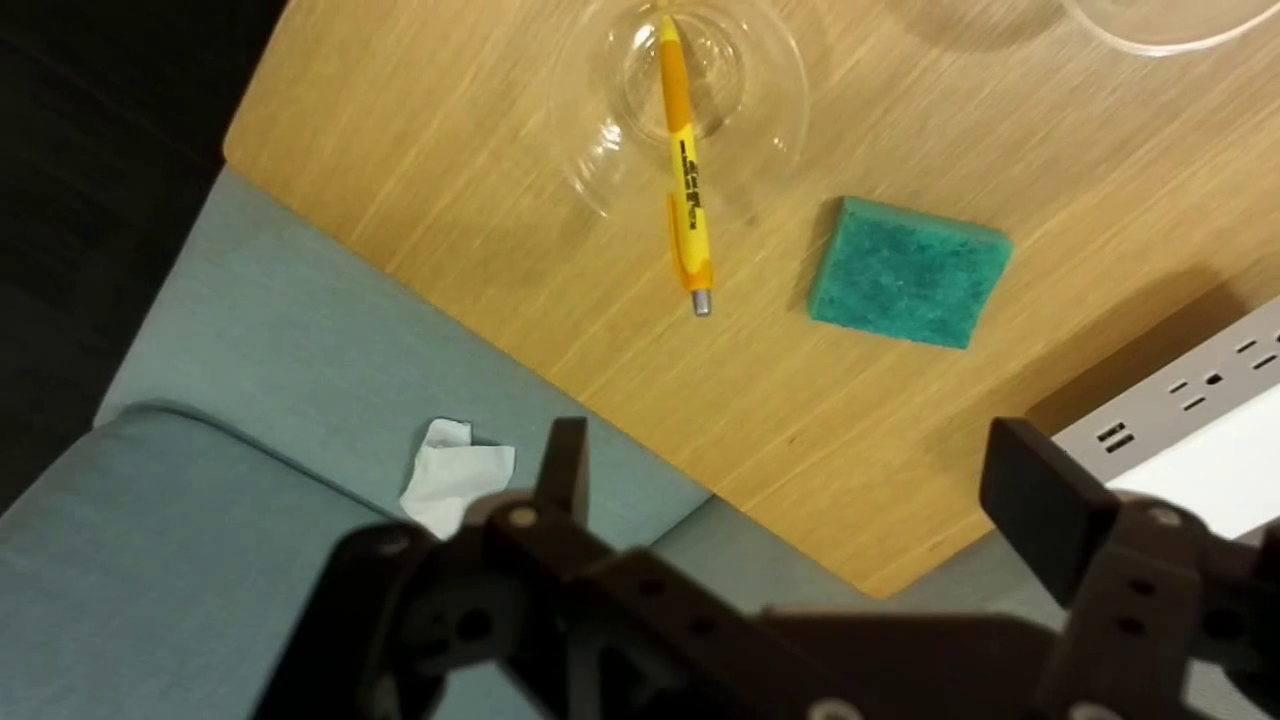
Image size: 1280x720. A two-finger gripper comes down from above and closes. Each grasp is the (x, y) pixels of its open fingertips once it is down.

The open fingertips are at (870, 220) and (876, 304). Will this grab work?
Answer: No

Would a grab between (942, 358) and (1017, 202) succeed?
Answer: Yes

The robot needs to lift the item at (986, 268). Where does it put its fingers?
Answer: [[872, 339], [933, 192]]

